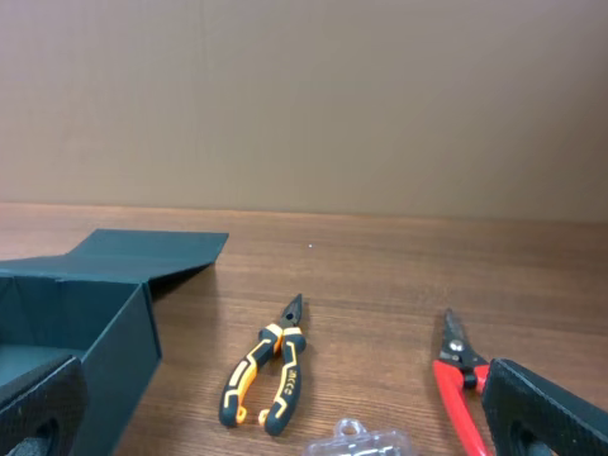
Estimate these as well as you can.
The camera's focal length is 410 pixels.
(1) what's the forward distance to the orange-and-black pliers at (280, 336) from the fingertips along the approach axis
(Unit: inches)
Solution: 8.6 inches or so.
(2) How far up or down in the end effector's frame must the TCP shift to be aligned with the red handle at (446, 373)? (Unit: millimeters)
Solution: The up/down move of the end effector in its own frame that lines it up with the red handle at (446, 373) is 167 millimeters down.
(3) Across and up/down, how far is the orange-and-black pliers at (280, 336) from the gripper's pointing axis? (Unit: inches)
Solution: You'd move 0.3 inches to the left and 6.6 inches down.
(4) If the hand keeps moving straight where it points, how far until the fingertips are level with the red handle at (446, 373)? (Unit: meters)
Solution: 0.174 meters more.
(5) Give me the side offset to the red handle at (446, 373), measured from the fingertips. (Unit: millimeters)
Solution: Estimate: 125 millimeters to the right.
